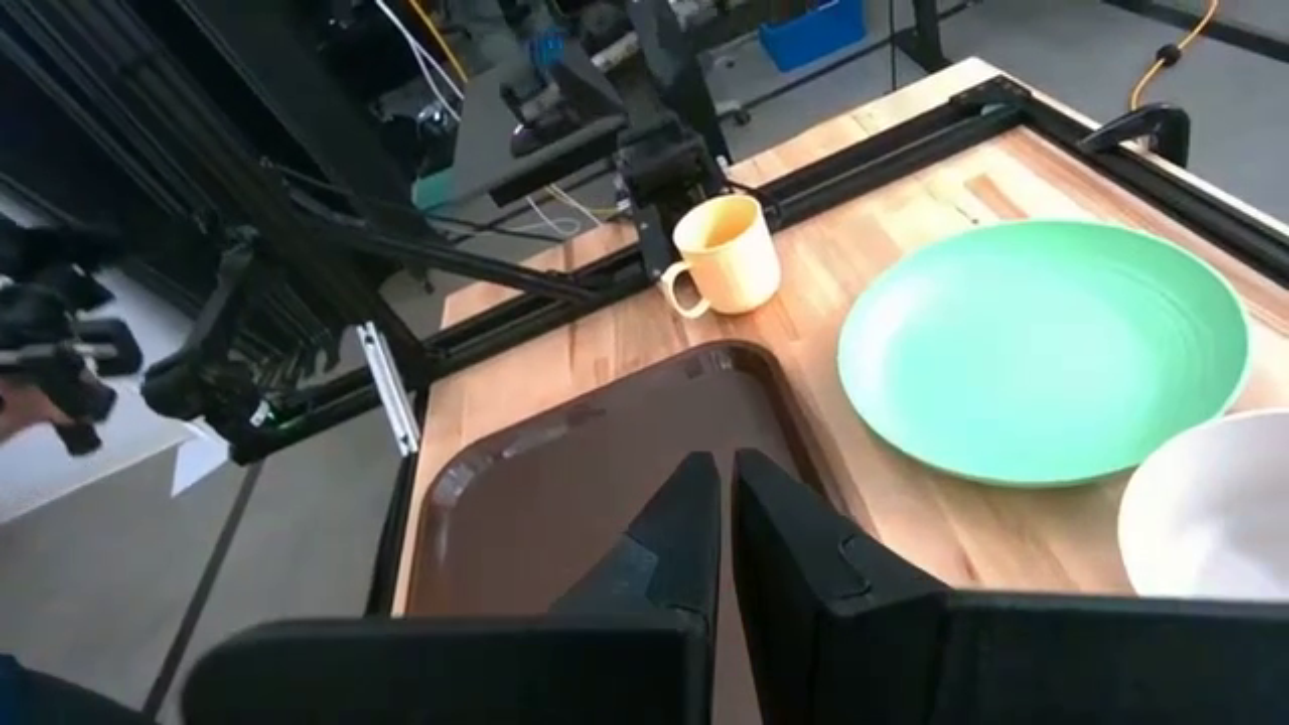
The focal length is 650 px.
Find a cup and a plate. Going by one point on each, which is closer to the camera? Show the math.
Cup: pixel (736, 272), depth ≈ 60.7 cm
Plate: pixel (1044, 343), depth ≈ 48.0 cm
Comparison: 48.0 < 60.7
Answer: plate
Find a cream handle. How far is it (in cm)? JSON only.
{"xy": [677, 268], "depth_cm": 60.6}
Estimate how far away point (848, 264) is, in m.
0.633
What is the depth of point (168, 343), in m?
2.615
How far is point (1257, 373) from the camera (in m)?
0.404
